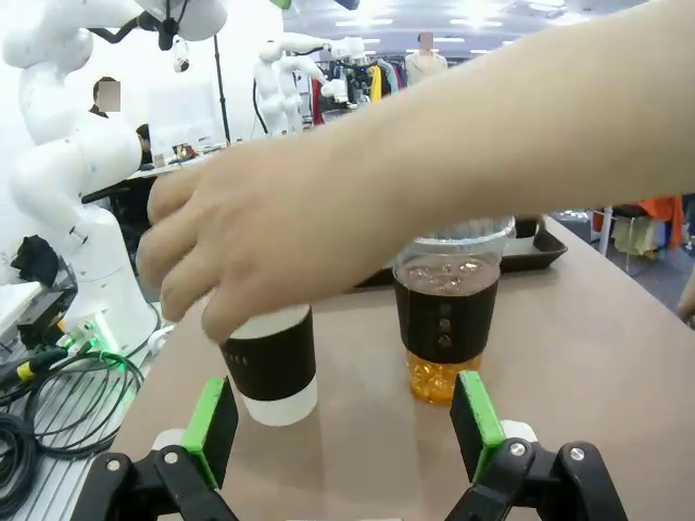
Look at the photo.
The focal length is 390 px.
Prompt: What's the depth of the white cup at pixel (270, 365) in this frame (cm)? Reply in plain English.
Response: Approximately 25.9 centimetres.

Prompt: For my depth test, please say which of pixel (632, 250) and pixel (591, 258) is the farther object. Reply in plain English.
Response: It's pixel (632, 250).

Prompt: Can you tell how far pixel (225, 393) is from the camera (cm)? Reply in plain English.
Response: Its depth is about 12.2 centimetres.

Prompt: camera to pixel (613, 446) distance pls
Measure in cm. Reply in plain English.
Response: Roughly 22.4 centimetres from the viewpoint.

